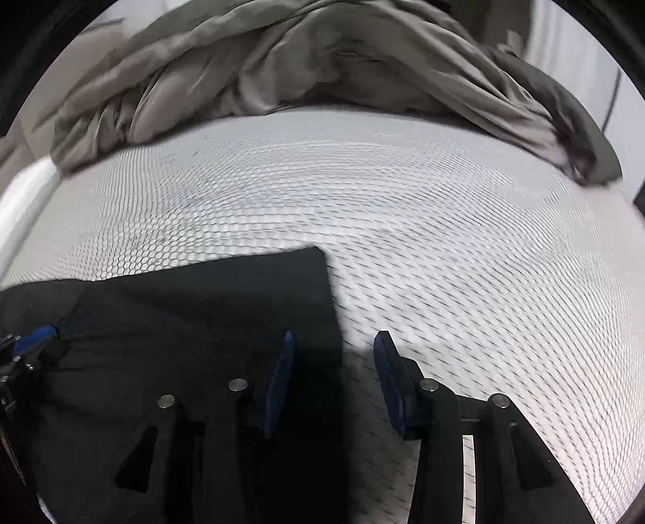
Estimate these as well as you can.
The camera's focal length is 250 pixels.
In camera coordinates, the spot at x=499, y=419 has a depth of 55 millimetres.
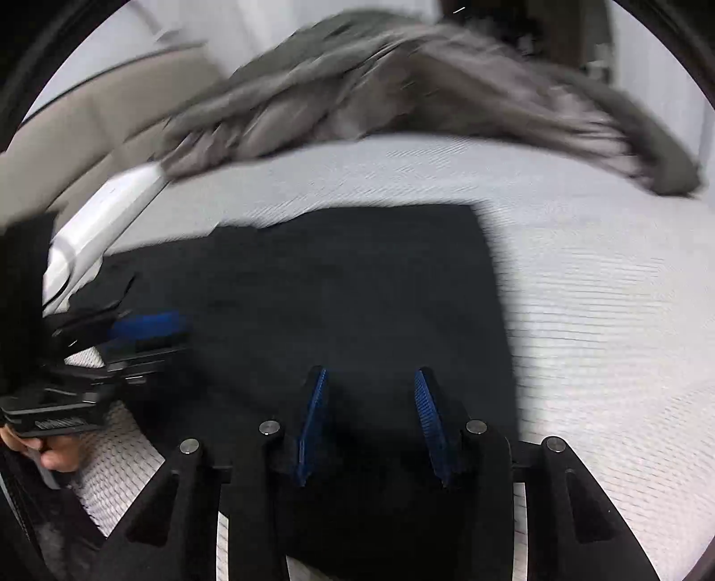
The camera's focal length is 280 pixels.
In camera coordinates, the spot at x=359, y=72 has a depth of 420 millimetres.
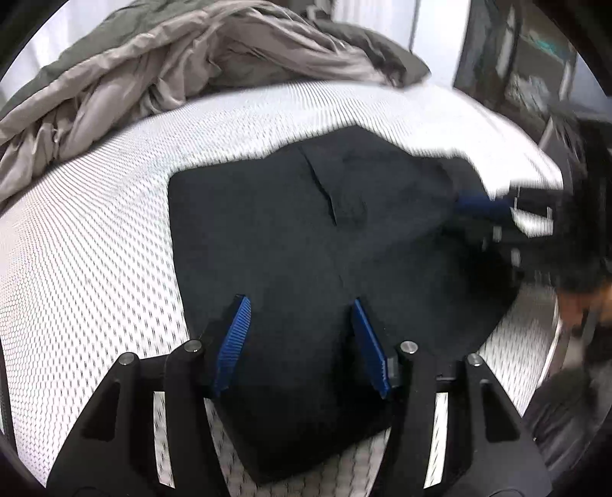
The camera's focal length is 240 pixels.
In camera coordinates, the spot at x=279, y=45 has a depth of 457 millimetres.
